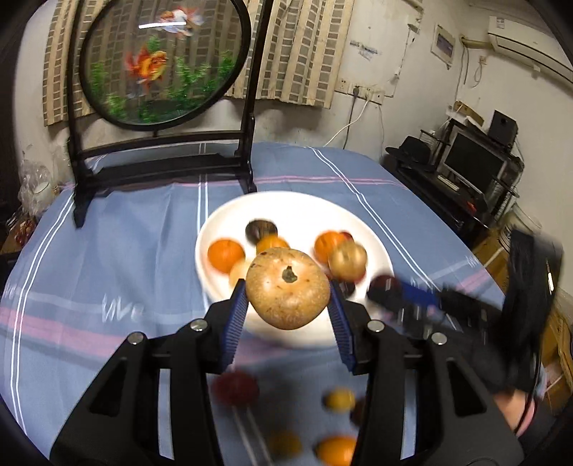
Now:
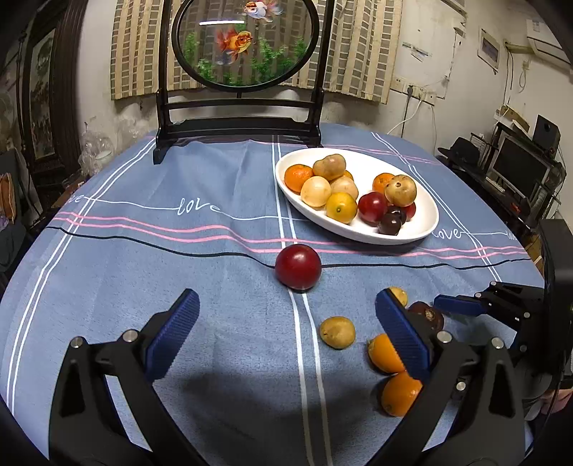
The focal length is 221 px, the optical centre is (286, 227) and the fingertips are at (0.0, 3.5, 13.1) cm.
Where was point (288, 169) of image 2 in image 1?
[211, 247]
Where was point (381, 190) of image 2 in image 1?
[324, 258]
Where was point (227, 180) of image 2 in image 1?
[147, 259]
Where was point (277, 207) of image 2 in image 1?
[204, 298]
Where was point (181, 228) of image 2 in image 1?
[110, 334]
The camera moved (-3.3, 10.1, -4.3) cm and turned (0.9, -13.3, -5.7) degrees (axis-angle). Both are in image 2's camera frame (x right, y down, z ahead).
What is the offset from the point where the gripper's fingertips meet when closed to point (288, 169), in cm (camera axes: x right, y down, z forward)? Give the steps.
Same point in image 1: (211, 247)
Lens distortion: small
Without the rotation = (211, 247) rotated by (-0.9, 13.3, 5.7) degrees = (263, 245)
Disparity in y = 245 - 169 = 76 px
Pixels from centre = 245 - 227 = 18 px
Depth = (focal length * move down - pixels from centre * move ahead) / disparity = (221 * 10.1 - 18 * (-4.3)) / 76 = (2232.1 - (-77.4)) / 76 = 2309.5 / 76 = 30.4 cm
Right of the camera ~ 0.3 cm
Down from the camera ~ -8.2 cm
From the fingertips = (right, down, depth) - fingertips = (0.3, -8.2, 30.4) - (0.0, 3.5, 13.1) = (0.3, -11.7, 17.3) cm
Between the fingers? no
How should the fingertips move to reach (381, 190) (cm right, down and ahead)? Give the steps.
Same point in image 1: (324, 258)
Lens distortion: small
Without the rotation = (324, 258) rotated by (-0.9, 13.3, 5.7) degrees = (376, 270)
Disparity in y = 270 - 190 = 80 px
Pixels from centre = 270 - 227 = 43 px
Depth = (focal length * move down - pixels from centre * move ahead) / disparity = (221 * 10.1 - 43 * (-4.3)) / 80 = (2232.1 - (-184.9)) / 80 = 2417 / 80 = 30.2 cm
Right of the camera ~ 14.1 cm
Down from the camera ~ -5.4 cm
From the fingertips = (right, down, depth) - fingertips = (14.1, -5.4, 30.2) - (0.0, 3.5, 13.1) = (14.1, -8.9, 17.1) cm
Between the fingers? no
